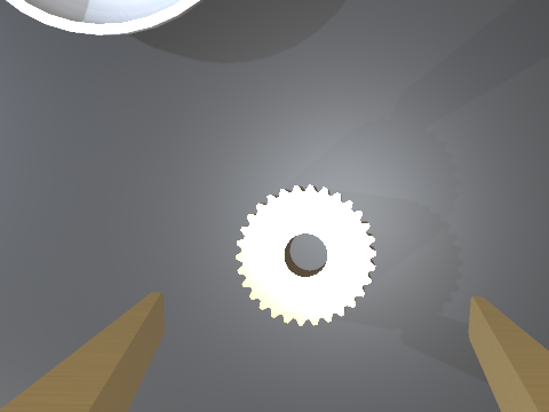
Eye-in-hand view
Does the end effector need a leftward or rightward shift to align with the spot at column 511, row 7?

Right!

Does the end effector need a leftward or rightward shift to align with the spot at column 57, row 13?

Left!

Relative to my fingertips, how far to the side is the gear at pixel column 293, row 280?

0.7 centimetres left to line up with the gear at pixel column 293, row 280.

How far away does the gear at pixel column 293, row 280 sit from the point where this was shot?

19.5 centimetres or so.

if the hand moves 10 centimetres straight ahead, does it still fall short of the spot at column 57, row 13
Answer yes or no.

no

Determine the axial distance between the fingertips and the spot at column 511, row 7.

That'd be 6.5 centimetres.

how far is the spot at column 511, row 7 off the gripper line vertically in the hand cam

Jog 7.2 centimetres up.

